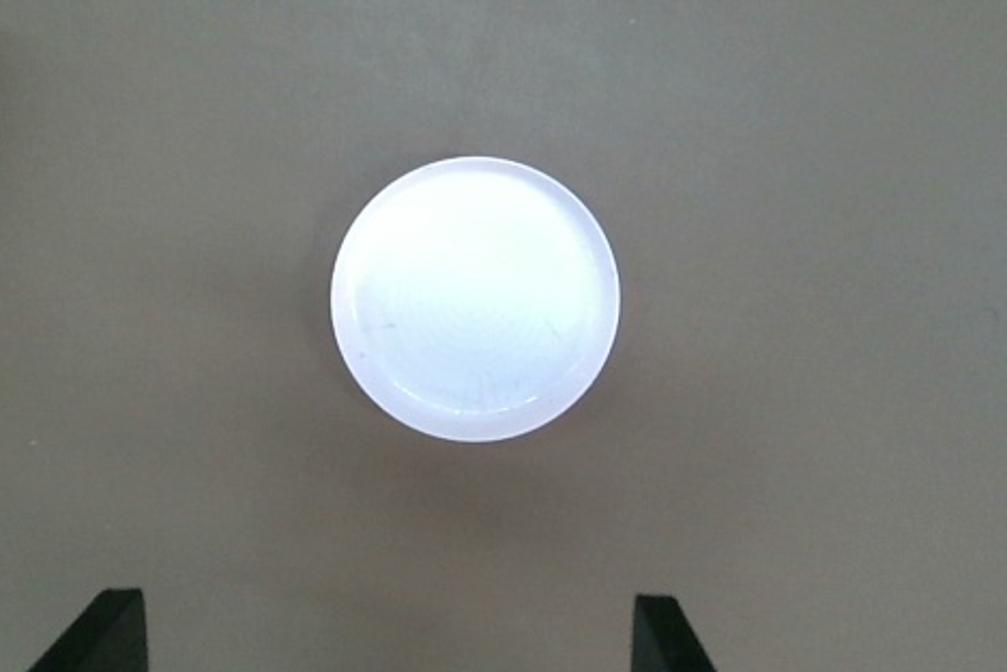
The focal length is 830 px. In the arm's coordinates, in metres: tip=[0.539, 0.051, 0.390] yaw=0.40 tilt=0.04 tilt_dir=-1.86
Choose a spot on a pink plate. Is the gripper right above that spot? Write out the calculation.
Pink plate: pixel (477, 299)
Going straight down, the gripper lands at: (445, 315)
Offset right in the image ≈ 0.022 m
Offset up in the image ≈ 0.010 m
Image right, in the arm's axes = (cos(yaw), sin(yaw)) = (cos(0.40), sin(0.40)) = (0.921, 0.389)
Image up, in the arm's axes = (-sin(yaw), cos(yaw)) = (-0.389, 0.921)
Move = offset right × image right + offset up × image up = 0.022 × (0.921, 0.389) + 0.010 × (-0.389, 0.921) = (0.016, 0.018) m
Target = tip + move = (0.539, 0.051) + (0.016, 0.018) = (0.555, 0.069) m
Distance to move = √(0.016² + 0.018²) = 0.024 m
Lined up (within 0.02 m)? 0.024 ≥ 0.02, so no
